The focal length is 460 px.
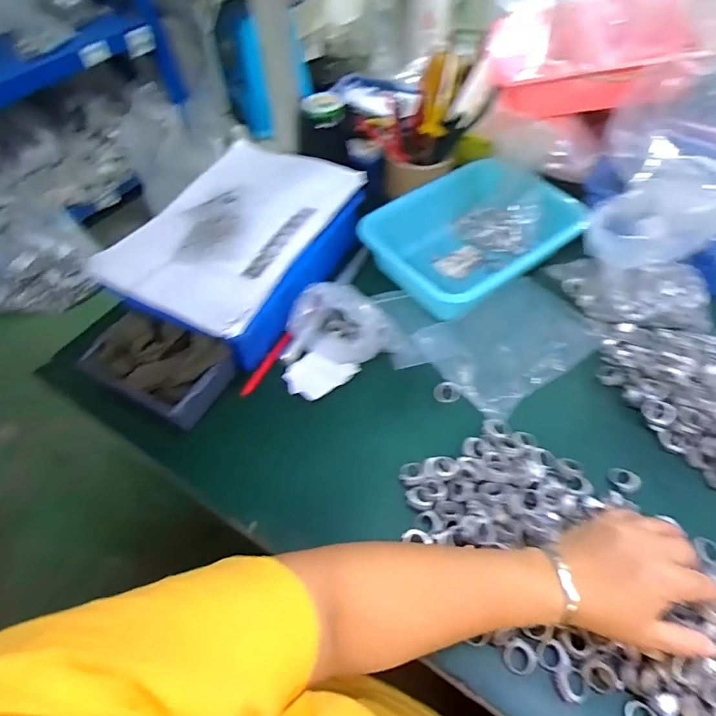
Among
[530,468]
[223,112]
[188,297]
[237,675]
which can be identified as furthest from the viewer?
[223,112]

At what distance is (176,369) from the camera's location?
51.6 cm

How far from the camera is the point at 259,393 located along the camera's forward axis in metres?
0.54

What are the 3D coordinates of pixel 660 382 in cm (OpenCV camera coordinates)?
(32.6, 2.7, 49.1)

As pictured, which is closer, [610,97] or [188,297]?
[188,297]

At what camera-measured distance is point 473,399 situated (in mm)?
515

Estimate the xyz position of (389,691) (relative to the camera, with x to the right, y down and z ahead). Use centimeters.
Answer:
(2.8, 29.7, 40.7)

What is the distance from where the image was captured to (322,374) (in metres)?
0.55

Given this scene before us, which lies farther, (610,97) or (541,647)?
(610,97)

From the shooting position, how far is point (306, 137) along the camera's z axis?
64.3cm

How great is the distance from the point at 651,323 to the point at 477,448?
28.1 centimetres

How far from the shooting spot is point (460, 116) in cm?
62.8

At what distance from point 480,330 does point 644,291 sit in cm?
19.6

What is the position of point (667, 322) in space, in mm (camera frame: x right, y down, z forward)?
(377, -44, 555)

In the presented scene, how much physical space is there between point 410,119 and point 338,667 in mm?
675

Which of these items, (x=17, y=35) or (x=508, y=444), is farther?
(x=17, y=35)

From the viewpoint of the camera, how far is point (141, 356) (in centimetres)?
52.6

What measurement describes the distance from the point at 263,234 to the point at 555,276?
16.20 inches

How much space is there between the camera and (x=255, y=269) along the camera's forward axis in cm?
52.5

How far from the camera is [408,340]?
57.6cm

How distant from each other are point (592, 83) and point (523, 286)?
1.087ft

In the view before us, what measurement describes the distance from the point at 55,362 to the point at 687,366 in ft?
2.45

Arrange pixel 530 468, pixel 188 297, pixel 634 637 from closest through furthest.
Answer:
1. pixel 634 637
2. pixel 530 468
3. pixel 188 297
